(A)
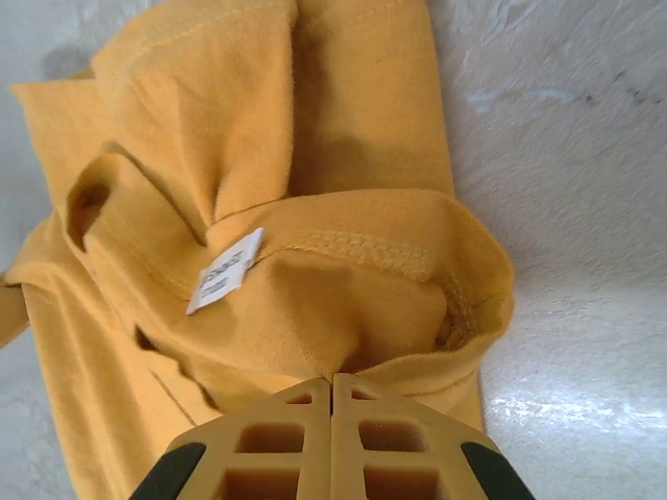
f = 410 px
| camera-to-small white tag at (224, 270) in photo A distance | 12.0 centimetres |
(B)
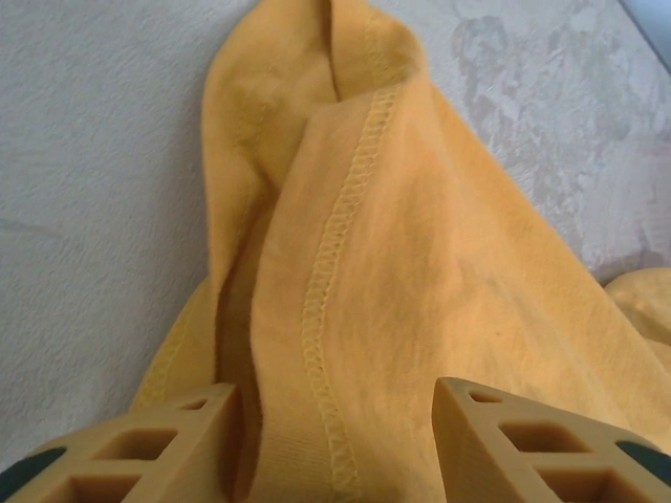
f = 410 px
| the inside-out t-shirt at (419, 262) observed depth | 11.9 centimetres |
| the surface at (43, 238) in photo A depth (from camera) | 20.0 centimetres |
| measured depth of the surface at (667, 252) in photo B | 39.7 centimetres |
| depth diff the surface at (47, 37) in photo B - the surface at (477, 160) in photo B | -8.0 centimetres |
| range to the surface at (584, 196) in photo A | 9.7 centimetres |
